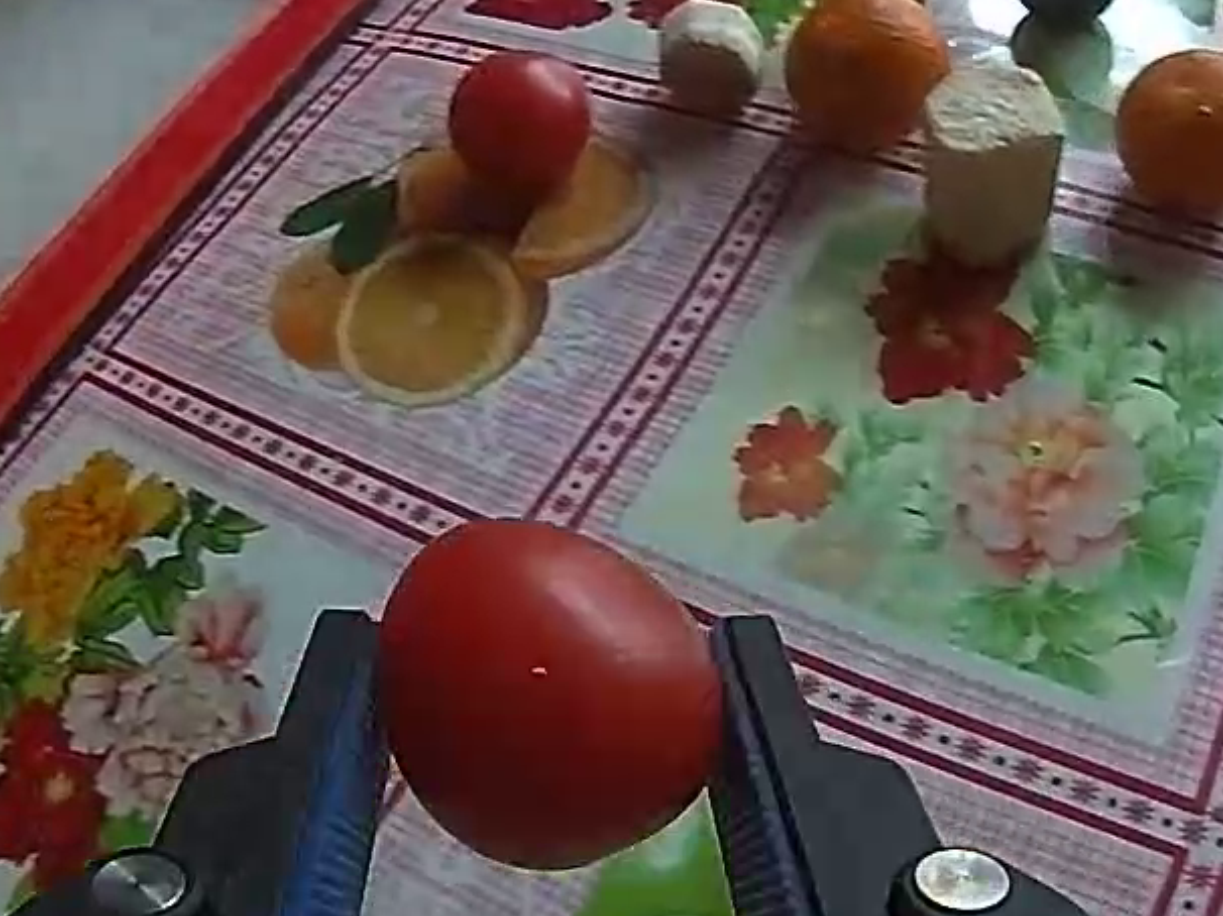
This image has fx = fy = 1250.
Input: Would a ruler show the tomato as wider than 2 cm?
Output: Yes
